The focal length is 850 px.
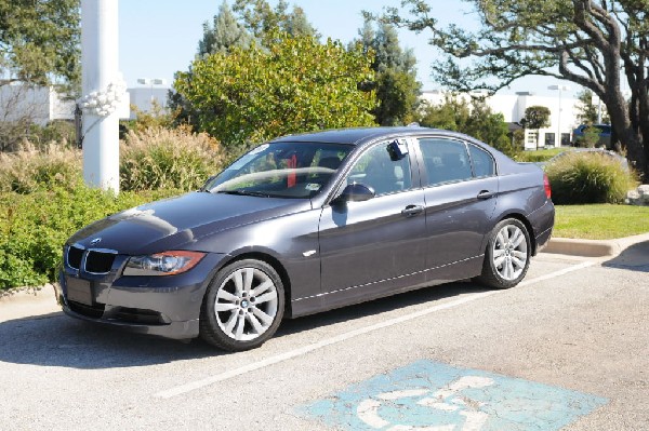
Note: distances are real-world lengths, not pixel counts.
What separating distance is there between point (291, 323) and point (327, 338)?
24.4 inches

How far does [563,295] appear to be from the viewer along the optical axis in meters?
8.08

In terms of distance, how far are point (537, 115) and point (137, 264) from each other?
218 feet

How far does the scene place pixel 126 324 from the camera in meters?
5.98

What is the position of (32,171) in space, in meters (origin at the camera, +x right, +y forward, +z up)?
(-4.97, 14.52, 0.76)

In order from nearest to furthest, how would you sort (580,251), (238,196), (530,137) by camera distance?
(238,196) < (580,251) < (530,137)

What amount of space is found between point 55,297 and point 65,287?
1.49 meters

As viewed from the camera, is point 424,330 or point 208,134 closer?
point 424,330

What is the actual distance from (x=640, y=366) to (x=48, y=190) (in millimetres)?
10767

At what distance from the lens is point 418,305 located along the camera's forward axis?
7.73 metres

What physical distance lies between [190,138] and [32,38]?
23.7 metres

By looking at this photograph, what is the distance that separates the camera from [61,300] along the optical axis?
260 inches

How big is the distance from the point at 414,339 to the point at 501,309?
1.33 meters

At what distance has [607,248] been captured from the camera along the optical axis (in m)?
10.2

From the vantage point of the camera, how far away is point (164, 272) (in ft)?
19.4

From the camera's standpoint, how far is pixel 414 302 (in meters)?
7.82

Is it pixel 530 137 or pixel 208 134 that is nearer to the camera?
pixel 208 134

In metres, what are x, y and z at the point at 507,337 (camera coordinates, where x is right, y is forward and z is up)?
(1.41, 6.54, -0.94)

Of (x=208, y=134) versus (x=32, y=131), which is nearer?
(x=208, y=134)

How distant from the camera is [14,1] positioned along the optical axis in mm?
36000

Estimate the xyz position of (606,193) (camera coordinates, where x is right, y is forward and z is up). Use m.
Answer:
(5.69, 17.20, 0.44)

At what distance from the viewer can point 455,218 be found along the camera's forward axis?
764 cm

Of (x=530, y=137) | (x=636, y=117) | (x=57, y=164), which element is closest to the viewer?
(x=57, y=164)
